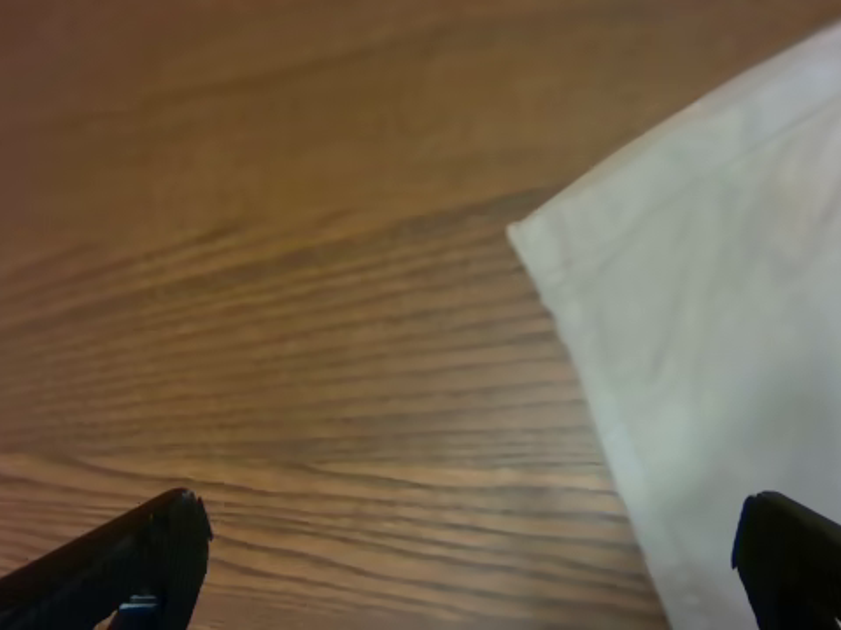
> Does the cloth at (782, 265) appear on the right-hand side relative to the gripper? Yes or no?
Yes
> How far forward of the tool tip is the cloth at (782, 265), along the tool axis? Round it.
12 centimetres
